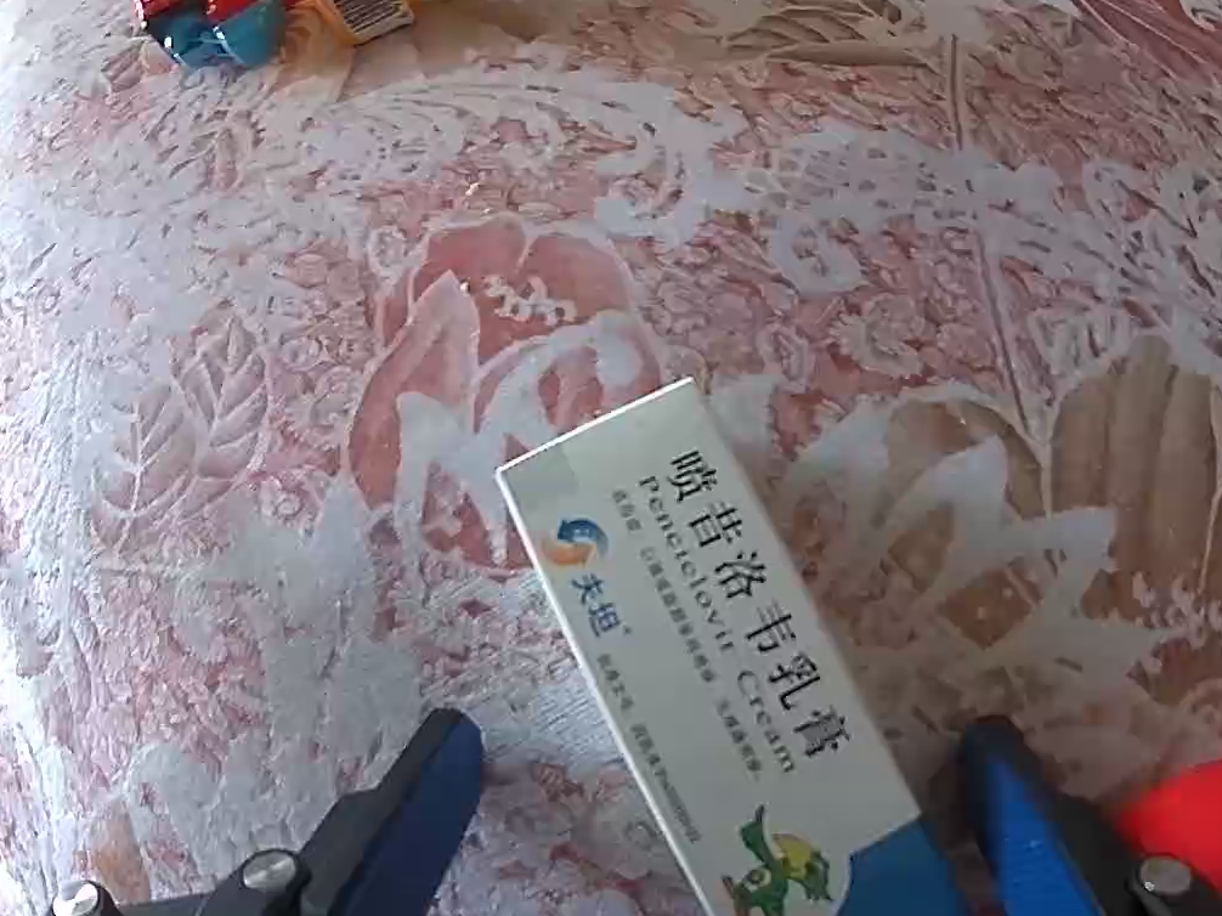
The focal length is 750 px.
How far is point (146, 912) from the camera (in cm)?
6.1
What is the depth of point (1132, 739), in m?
0.12
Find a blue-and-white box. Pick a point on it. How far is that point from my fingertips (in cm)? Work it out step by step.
Where the fingertips would meet: at (727, 736), depth ≈ 12.9 cm
Blue-and-white box: at (750, 739), depth ≈ 10.1 cm
Ahead = object depth − fingertip depth = 10.1 − 12.9 = -2.8 cm
Right of the fingertips ≈ 0.3 cm
Down from the fingertips ≈ -0.7 cm
Total distance = √(ahead² + right² + down²) = √((-2.8)² + 0.3² + (-0.7)²) = 2.9 cm
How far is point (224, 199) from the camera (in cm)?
15.9
